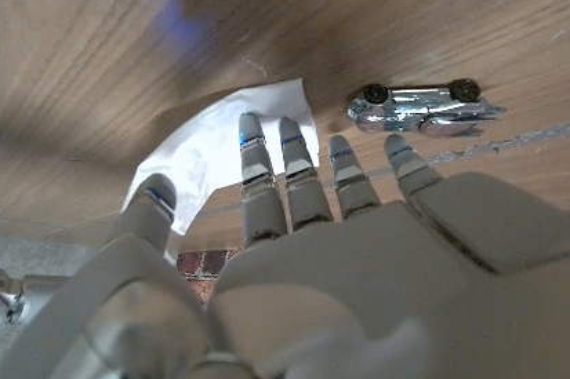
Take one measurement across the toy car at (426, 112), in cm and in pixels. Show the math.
True size ≈ 2.5 cm
Edge pixels: (425, 86), (427, 134)
Apparent size = √((427 − 425)² + (134 − 86)²) = 48 px
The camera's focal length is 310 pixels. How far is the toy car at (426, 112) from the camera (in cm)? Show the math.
Distance from the camera = focal length × true size ÷ apparent size = 310 × 2.5 ÷ 48 = 16.1 cm
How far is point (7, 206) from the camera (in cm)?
43.4
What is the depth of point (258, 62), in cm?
15.4
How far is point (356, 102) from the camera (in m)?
0.17
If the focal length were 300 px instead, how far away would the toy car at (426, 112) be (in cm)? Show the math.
Distance from the camera = focal length × true size ÷ apparent size = 300 × 2.5 ÷ 48 = 15.6 cm
